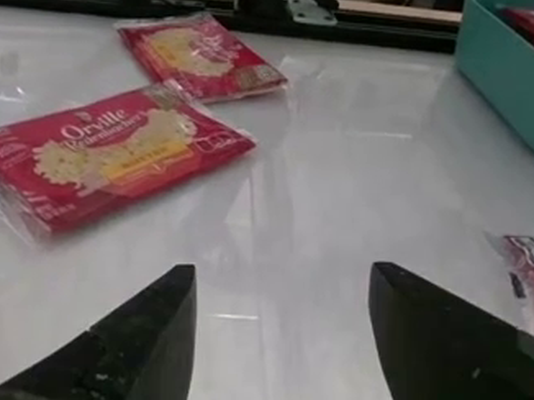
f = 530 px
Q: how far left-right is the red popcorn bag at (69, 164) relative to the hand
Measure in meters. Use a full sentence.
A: Relative to the jaws, the side-to-side position of the red popcorn bag at (69, 164) is 0.108 m to the left.
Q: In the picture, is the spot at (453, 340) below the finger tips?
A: Yes.
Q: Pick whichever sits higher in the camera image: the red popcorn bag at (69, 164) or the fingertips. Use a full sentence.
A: The red popcorn bag at (69, 164) is higher in the camera image.
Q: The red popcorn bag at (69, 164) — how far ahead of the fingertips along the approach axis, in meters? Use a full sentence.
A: The fingertips would draw even with the red popcorn bag at (69, 164) after a forward move of 0.209 m.
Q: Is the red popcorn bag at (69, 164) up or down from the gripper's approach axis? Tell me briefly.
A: Move down.
